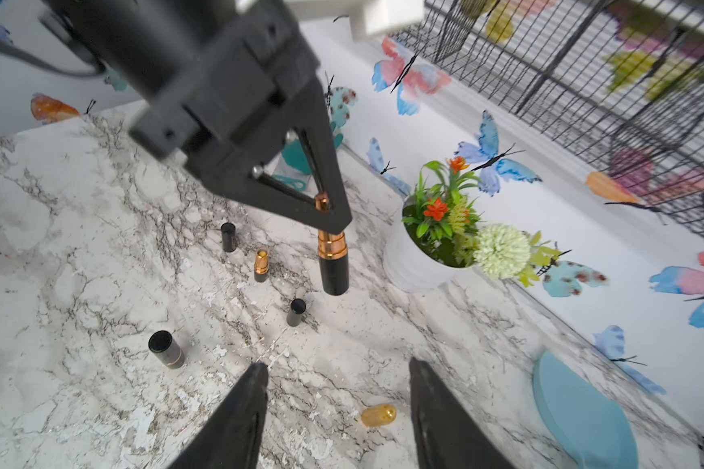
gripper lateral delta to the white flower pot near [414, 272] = 11.5 cm right
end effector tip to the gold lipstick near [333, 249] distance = 7.9 cm
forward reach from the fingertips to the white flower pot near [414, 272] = 25.3 cm
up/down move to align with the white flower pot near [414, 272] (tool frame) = 13.9 cm down
